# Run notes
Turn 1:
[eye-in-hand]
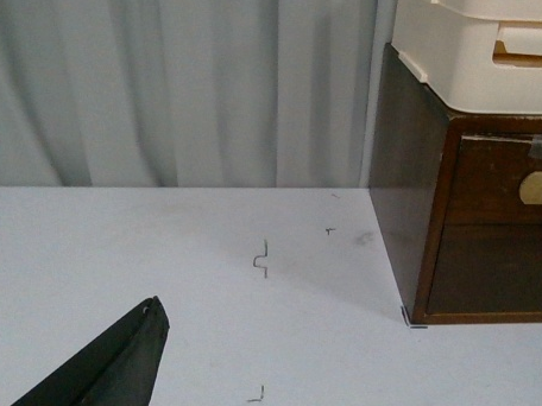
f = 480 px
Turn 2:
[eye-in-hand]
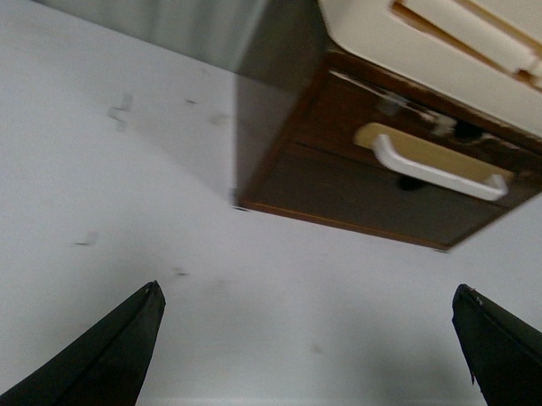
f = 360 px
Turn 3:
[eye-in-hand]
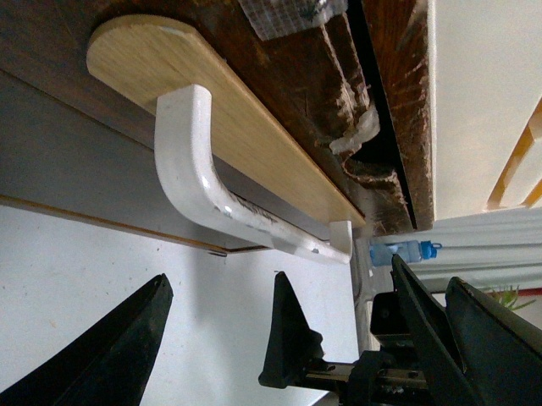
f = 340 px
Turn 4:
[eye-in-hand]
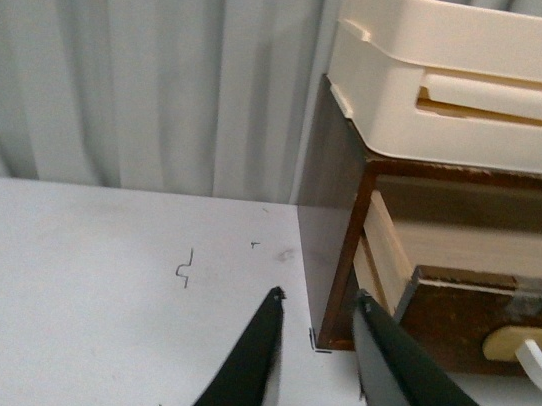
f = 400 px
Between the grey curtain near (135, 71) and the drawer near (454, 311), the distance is 46 centimetres.
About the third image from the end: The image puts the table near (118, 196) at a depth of 35 centimetres.
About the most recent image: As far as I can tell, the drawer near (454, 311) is 20 centimetres from the camera.
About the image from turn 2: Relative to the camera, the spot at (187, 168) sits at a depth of 41 centimetres.
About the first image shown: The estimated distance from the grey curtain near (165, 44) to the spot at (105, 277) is 28 centimetres.
